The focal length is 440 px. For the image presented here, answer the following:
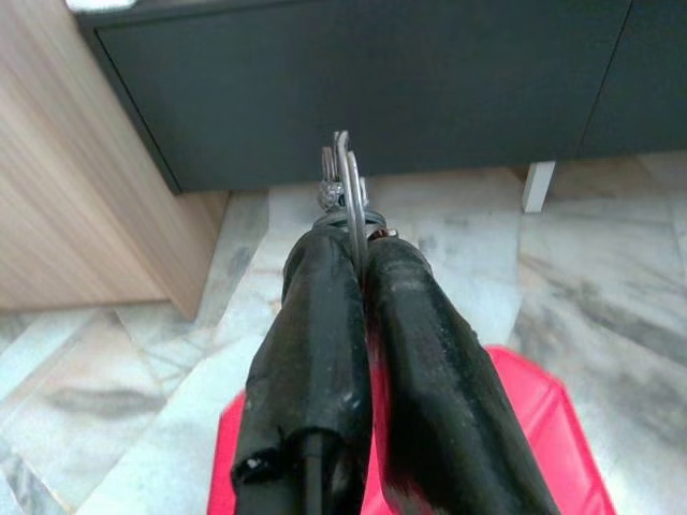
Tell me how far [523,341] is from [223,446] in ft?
2.13

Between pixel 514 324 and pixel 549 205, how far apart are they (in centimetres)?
34.5

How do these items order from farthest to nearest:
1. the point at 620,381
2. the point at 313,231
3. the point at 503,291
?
1. the point at 503,291
2. the point at 620,381
3. the point at 313,231

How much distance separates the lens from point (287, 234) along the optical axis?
1078 millimetres

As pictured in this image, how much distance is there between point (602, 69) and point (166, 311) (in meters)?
0.96

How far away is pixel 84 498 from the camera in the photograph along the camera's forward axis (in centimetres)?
74.6

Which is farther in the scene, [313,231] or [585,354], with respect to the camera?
[585,354]

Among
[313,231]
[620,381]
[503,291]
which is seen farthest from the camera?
[503,291]

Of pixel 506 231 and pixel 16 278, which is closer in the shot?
pixel 16 278

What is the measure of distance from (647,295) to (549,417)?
706 mm

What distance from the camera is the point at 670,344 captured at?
0.78m

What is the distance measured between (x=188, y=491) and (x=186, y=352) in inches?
10.63

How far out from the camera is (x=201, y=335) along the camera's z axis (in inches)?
36.34

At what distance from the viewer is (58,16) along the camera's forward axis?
617 mm

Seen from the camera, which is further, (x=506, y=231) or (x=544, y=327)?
(x=506, y=231)

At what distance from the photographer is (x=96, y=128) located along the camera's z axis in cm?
68.0

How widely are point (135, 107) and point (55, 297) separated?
444 millimetres

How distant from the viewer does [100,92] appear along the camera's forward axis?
27.29 inches

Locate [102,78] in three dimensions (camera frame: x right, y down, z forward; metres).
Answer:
(-0.385, -0.287, 0.700)

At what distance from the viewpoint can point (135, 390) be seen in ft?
2.83

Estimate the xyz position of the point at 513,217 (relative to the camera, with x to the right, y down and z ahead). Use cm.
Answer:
(40.9, -8.9, 101.1)

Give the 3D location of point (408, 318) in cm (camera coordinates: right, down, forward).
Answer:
(1.0, 0.9, 6.2)

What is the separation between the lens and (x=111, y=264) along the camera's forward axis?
0.80 meters
